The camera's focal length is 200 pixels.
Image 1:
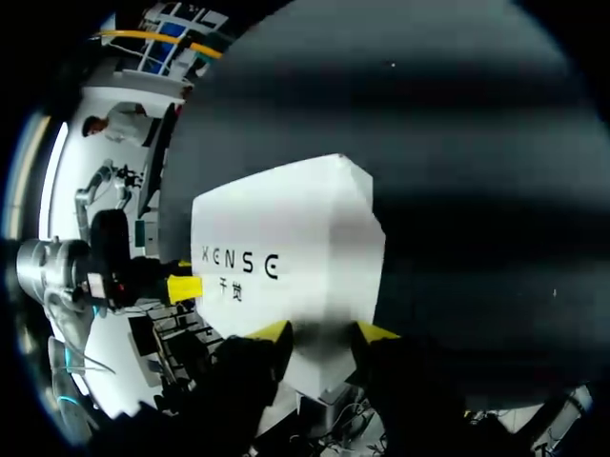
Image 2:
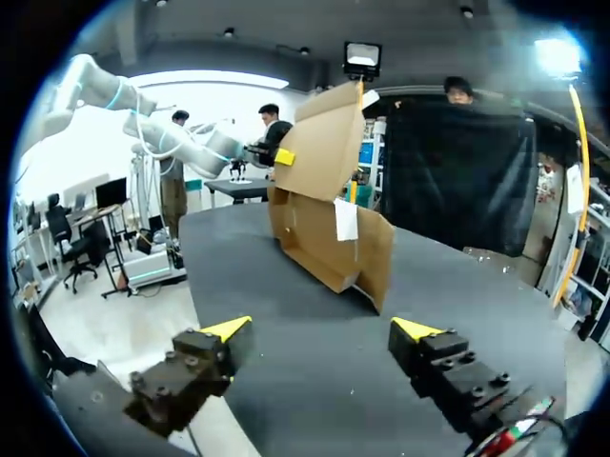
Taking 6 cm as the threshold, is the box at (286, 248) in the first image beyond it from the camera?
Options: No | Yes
Yes
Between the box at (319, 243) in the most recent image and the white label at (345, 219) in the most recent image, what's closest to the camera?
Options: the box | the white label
the white label
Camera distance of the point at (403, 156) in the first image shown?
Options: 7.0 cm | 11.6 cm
11.6 cm
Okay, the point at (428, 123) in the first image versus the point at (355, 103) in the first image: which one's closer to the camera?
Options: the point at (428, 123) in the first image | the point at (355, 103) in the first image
the point at (428, 123) in the first image
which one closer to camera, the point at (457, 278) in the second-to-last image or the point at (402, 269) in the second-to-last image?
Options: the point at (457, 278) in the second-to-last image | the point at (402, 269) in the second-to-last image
the point at (457, 278) in the second-to-last image
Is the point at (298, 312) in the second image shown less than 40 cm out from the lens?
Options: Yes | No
Yes
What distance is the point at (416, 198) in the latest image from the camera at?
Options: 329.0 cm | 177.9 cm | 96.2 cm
96.2 cm
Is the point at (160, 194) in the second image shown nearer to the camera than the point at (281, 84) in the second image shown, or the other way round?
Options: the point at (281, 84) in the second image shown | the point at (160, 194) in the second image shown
the point at (160, 194) in the second image shown
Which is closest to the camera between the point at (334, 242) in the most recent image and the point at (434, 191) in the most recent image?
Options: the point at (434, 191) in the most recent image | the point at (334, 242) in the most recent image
the point at (334, 242) in the most recent image
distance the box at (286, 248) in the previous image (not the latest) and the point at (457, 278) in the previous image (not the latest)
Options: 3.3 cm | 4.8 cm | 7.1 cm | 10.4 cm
10.4 cm
